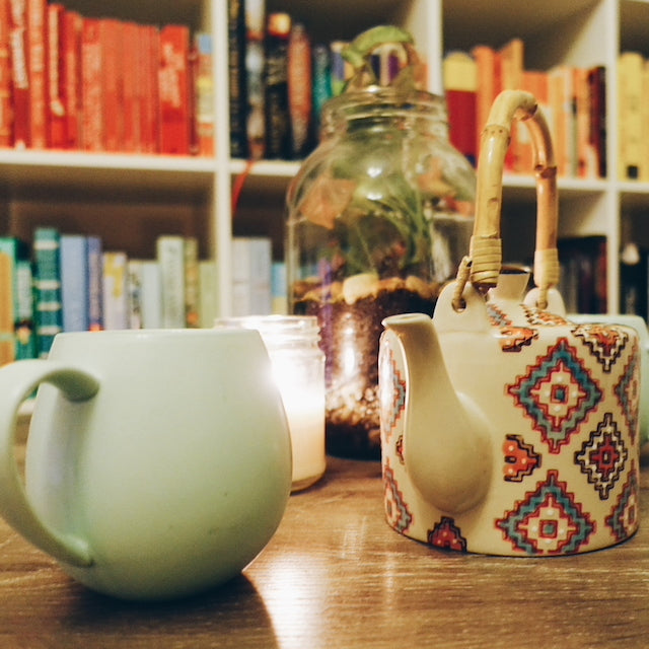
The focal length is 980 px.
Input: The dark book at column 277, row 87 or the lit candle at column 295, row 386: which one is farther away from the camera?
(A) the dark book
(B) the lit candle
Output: A
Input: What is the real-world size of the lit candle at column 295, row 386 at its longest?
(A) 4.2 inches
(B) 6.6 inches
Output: A
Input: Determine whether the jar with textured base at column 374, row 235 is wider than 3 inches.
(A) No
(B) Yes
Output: B
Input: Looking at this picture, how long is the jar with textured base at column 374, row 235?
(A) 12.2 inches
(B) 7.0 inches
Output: A
